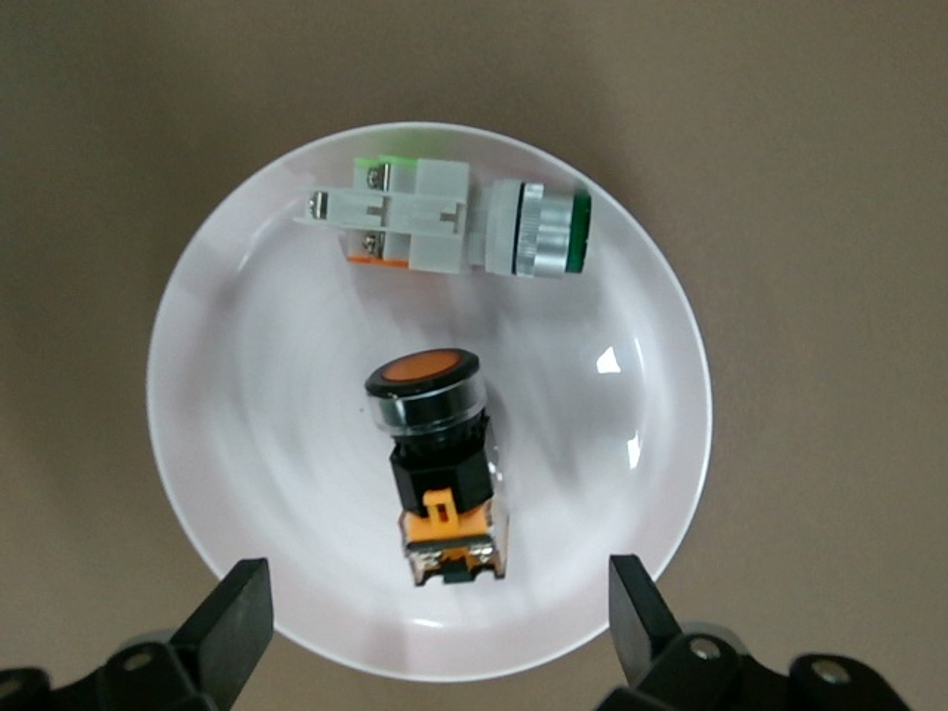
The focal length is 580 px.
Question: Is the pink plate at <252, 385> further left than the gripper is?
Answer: Yes

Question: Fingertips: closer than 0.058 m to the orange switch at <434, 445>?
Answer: Yes

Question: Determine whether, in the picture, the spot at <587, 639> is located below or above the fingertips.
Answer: Below

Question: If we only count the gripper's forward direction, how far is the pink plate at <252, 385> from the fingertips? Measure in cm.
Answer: 4.8 cm

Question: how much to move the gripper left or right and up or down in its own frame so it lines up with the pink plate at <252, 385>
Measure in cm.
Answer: Left: 7.0 cm, up: 4.4 cm

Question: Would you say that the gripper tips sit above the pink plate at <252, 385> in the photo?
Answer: No

